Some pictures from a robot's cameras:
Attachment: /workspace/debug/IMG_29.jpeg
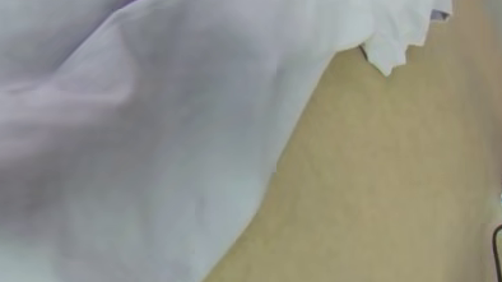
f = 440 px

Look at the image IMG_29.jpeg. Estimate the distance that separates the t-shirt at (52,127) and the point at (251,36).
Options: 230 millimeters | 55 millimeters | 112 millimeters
112 millimeters
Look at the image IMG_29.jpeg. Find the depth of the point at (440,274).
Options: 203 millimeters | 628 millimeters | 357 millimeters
357 millimeters
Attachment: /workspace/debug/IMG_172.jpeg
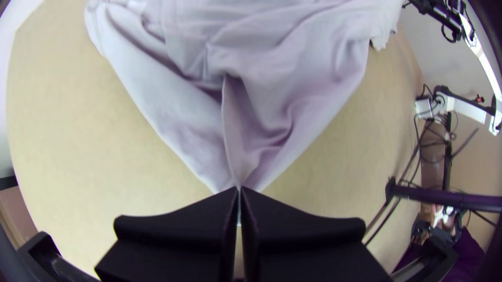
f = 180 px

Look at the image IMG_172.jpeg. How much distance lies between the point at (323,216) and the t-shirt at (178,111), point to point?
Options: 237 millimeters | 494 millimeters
237 millimeters
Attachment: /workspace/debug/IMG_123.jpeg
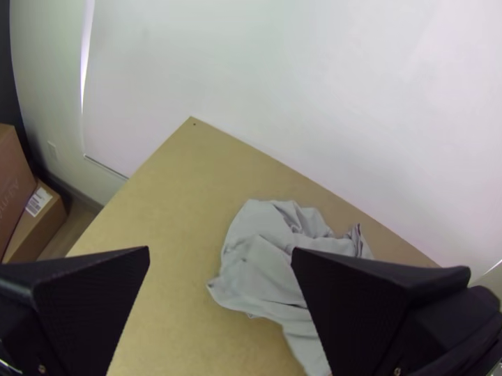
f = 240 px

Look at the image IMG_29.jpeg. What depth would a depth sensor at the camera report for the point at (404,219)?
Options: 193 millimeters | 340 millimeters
340 millimeters
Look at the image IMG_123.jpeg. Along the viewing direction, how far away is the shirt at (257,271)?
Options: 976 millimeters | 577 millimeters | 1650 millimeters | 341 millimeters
341 millimeters
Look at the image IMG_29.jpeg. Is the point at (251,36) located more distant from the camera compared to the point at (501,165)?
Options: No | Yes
No
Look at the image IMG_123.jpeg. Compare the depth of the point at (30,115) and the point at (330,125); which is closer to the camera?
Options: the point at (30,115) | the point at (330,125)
the point at (330,125)
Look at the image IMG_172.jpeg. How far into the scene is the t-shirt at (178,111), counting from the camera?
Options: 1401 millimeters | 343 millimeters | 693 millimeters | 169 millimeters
169 millimeters
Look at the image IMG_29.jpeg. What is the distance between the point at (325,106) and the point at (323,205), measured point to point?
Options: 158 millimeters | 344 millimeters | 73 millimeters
73 millimeters
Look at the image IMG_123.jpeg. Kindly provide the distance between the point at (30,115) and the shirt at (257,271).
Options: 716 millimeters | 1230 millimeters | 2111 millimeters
1230 millimeters
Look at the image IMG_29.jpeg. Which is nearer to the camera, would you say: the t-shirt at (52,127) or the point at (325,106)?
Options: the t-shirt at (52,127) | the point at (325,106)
the t-shirt at (52,127)
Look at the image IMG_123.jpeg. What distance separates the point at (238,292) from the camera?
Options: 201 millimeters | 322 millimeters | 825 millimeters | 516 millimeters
322 millimeters
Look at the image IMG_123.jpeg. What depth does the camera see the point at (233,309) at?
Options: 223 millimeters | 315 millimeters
315 millimeters
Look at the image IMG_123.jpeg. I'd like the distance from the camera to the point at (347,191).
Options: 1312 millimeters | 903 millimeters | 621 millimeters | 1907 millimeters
621 millimeters
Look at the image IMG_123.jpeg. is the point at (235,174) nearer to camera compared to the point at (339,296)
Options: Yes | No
No
